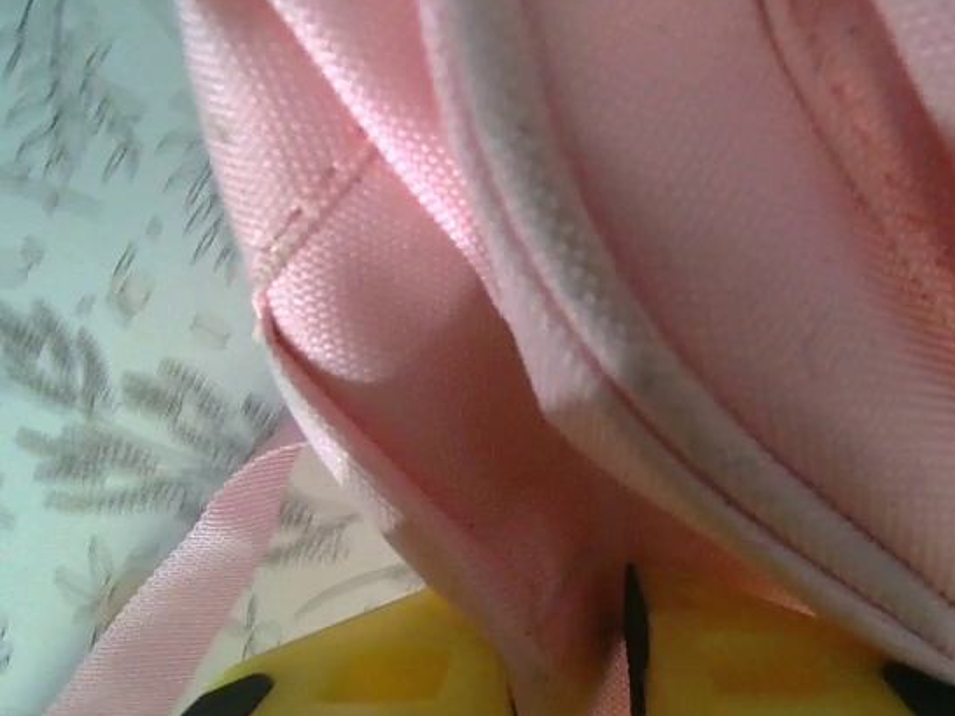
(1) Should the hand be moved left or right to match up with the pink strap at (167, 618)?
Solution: left
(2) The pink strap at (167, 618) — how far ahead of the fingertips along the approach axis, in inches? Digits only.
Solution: 1.5
